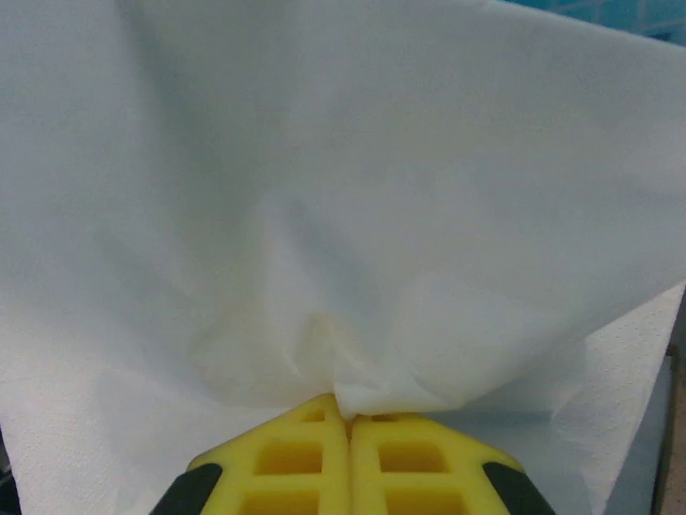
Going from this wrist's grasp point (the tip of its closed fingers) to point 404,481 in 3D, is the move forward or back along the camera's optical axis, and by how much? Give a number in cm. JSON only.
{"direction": "back", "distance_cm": 3.4}

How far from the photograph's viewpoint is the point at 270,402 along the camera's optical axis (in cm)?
10.1

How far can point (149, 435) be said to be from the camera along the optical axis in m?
0.11

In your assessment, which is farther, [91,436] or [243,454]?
[91,436]

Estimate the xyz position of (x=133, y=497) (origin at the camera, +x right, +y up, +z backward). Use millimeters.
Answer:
(-57, -64, -112)

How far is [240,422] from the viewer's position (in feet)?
0.34

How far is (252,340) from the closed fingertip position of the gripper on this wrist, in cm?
2.9

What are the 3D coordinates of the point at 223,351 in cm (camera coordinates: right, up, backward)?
(-2.9, -2.1, -10.0)

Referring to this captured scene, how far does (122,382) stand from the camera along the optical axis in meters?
0.11

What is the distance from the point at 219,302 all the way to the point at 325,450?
1.82 inches

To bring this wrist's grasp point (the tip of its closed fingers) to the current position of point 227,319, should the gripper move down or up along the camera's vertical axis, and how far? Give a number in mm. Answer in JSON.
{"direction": "up", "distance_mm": 21}

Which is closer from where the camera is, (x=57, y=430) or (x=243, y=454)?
(x=243, y=454)

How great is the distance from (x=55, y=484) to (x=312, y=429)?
0.09m

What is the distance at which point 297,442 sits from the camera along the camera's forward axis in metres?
0.07

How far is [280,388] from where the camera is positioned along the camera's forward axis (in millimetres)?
98

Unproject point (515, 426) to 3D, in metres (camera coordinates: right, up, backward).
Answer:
(0.042, -0.040, -0.102)

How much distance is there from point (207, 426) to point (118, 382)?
26mm

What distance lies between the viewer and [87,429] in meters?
0.11

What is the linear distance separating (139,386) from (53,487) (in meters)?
0.04

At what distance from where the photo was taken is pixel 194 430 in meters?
0.11

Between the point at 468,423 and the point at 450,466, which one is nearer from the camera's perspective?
the point at 450,466

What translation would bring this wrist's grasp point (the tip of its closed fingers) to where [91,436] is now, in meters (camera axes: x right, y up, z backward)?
(-0.069, -0.012, -0.018)

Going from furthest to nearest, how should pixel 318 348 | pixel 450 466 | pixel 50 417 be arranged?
pixel 50 417, pixel 318 348, pixel 450 466

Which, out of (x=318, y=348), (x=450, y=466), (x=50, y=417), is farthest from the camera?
(x=50, y=417)

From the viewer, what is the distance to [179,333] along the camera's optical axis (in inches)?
3.96

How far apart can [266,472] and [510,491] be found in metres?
0.04

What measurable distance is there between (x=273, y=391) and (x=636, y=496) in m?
0.45
